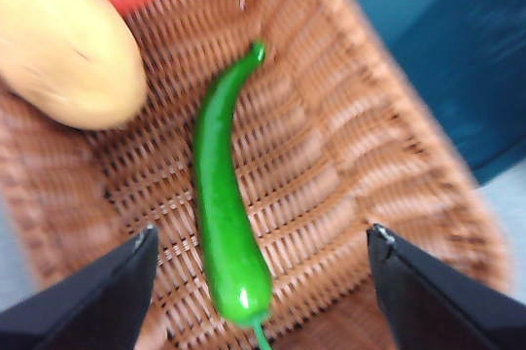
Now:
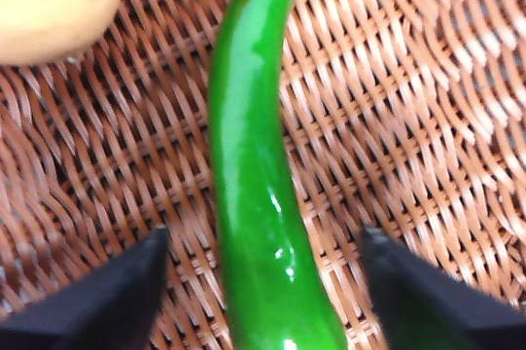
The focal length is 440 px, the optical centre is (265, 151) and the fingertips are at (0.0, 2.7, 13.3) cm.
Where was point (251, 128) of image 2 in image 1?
[217, 158]
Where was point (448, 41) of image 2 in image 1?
[326, 114]
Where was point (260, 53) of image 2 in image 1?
[221, 120]
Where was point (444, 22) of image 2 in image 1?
[323, 105]
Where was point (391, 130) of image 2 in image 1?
[297, 164]
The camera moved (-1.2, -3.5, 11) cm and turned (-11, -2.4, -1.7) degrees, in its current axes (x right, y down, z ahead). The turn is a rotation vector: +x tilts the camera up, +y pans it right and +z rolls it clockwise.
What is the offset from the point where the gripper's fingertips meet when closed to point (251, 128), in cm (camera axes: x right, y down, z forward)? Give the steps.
In image 1: (217, 158)
Lens distortion: small
Corrected for the turn = (217, 158) rotated by (11, 2.4, 1.7) degrees = (236, 72)
Shift in y = 72 − 128 = -56 px
Pixels from centre = 72 − 151 = -79 px
Depth = (focal length × move down − pixels from centre × move ahead) ÷ shift = (440 × (-3.5) − (-79) × 11) ÷ (-56) = (-1540 − (-869)) ÷ (-56) = -671 ÷ (-56) = 12.0 cm
Right of the camera = (x − centre x) × depth ÷ focal length = (251 − 265) × 12.0 ÷ 440 = -0.4 cm
Down from the camera = (y − centre y) × depth ÷ focal length = (128 − 151) × 12.0 ÷ 440 = -0.6 cm
From the fingertips = (right, down, depth) − fingertips = (-0.4, -0.6, 12.0) − (0.0, 2.7, 13.3) = (-0.4, -3.3, -1.3) cm
Is that point where the fingertips would close? no
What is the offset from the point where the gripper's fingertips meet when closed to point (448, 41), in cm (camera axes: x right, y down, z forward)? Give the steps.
In image 1: (326, 114)
Lens distortion: small
Corrected for the turn = (326, 114) rotated by (11, 2.4, 1.7) degrees = (350, 28)
Shift in x = 350 − 448 = -98 px
Pixels from centre = 350 − 265 = 85 px
Depth = (focal length × move right − pixels from centre × move ahead) ÷ shift = (440 × (-1.2) − 85 × 11) ÷ (-98) = (-528 − 935) ÷ (-98) = -1463 ÷ (-98) = 14.9 cm
Right of the camera = (x − centre x) × depth ÷ focal length = (448 − 265) × 14.9 ÷ 440 = 6.2 cm
Down from the camera = (y − centre y) × depth ÷ focal length = (41 − 151) × 14.9 ÷ 440 = -3.7 cm
From the fingertips = (right, down, depth) − fingertips = (6.2, -3.7, 14.9) − (0.0, 2.7, 13.3) = (6.2, -6.4, 1.6) cm
Is that point where the fingertips would close? no
